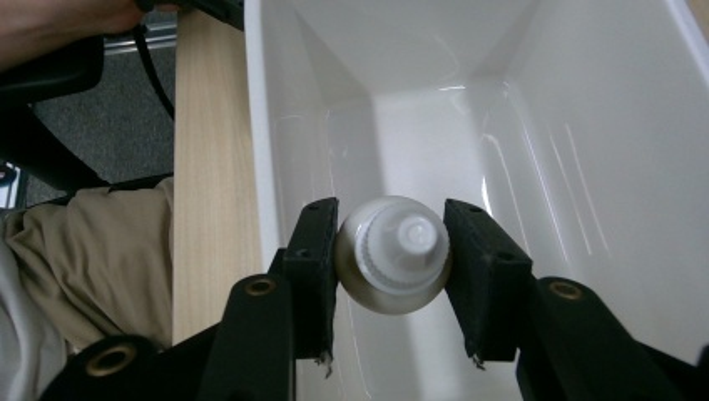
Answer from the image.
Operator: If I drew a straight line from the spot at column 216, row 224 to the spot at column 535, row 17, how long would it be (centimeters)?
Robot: Around 25.6 centimetres, point to point.
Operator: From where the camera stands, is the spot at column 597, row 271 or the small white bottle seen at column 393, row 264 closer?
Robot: The small white bottle seen at column 393, row 264.
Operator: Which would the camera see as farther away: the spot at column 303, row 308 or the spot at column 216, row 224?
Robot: The spot at column 216, row 224 is the farther one.
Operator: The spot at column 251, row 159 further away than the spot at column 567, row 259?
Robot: Yes.
